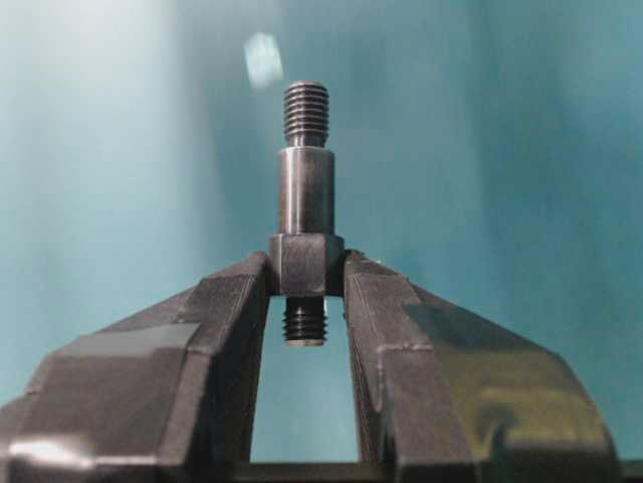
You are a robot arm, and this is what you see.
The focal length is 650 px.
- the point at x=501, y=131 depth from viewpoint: 23 cm
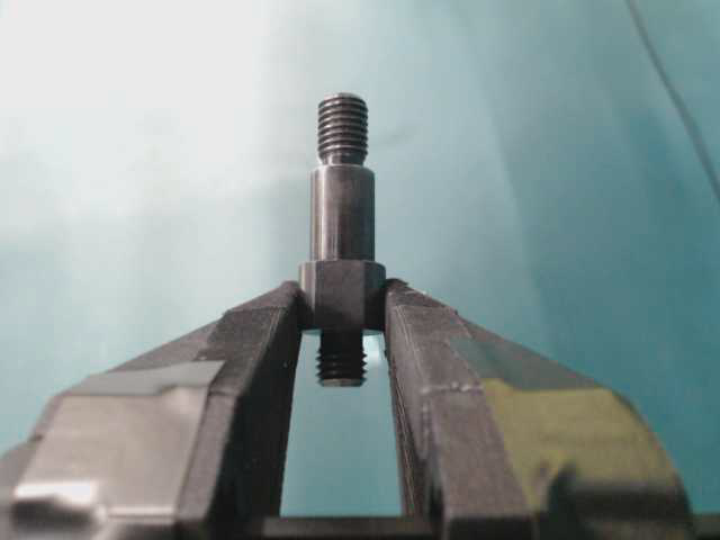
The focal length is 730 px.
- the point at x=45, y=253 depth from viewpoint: 32 cm
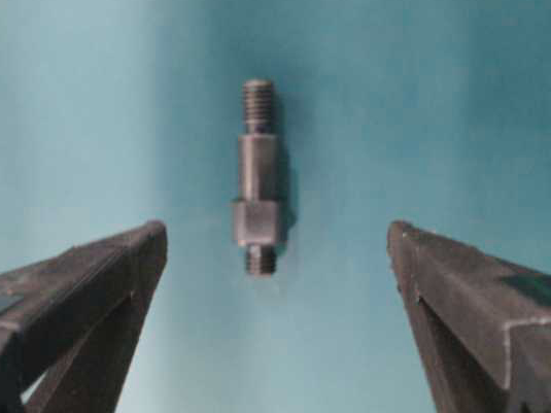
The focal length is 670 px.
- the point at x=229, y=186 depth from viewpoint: 24 cm
